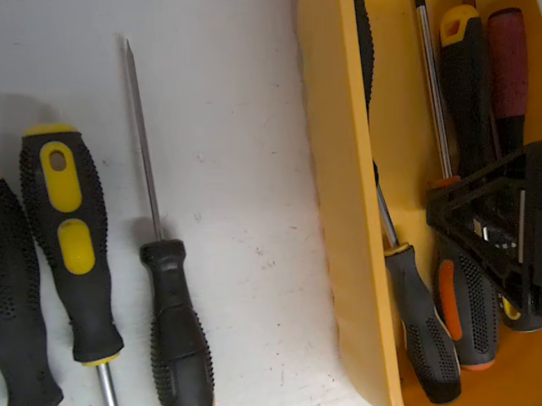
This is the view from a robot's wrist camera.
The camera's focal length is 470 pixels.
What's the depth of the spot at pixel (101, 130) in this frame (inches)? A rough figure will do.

approximately 8 inches

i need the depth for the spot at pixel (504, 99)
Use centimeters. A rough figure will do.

approximately 26 centimeters

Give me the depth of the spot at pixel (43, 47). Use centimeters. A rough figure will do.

approximately 20 centimeters

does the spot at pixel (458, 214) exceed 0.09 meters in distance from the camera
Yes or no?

yes

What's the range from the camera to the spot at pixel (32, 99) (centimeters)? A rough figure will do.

approximately 20 centimeters

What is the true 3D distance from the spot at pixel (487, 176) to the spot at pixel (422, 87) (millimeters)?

approximately 75 millimeters

